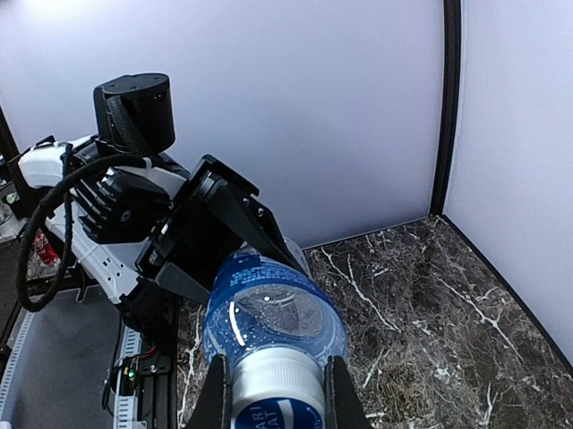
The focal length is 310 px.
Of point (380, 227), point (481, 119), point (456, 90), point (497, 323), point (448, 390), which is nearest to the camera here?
point (448, 390)

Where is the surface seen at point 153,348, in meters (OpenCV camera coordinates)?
(-0.248, 0.265, 0.538)

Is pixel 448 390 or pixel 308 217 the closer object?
pixel 448 390

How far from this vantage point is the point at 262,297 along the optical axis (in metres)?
0.114

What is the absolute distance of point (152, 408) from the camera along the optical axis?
44.0cm

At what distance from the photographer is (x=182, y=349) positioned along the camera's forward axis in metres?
0.545

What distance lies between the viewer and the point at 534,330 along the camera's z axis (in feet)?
1.423

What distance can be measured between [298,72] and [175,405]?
660 mm

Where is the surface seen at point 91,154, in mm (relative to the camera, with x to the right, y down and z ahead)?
(-184, -61, 262)

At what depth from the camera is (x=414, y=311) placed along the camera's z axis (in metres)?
0.544

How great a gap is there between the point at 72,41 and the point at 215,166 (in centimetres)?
49.3

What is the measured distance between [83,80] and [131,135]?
0.411 m

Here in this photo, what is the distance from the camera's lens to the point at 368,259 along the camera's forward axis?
680 mm

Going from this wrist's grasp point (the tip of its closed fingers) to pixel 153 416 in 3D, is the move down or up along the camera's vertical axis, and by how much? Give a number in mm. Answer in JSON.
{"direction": "down", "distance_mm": 302}

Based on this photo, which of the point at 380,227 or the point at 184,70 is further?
the point at 380,227

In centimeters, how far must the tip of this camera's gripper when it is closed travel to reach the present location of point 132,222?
11.0

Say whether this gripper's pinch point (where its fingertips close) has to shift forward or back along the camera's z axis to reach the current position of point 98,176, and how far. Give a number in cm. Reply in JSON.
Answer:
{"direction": "forward", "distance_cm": 3.8}

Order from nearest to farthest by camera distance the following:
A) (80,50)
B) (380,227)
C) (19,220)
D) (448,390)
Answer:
(448,390), (80,50), (380,227), (19,220)

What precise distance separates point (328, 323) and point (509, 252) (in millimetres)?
661

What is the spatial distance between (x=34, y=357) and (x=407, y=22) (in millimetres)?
1150

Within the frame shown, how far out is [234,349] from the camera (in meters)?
0.099

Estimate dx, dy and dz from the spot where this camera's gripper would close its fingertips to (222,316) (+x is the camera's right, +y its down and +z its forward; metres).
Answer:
(-0.022, -0.013, 0.019)

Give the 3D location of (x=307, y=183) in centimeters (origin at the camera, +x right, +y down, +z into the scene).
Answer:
(6.7, -7.2, 69.3)

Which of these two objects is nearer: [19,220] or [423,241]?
[423,241]

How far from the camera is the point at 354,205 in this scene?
75.4 cm

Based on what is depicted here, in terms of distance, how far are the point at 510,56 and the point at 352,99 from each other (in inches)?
13.85

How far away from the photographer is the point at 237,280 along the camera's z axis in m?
0.132
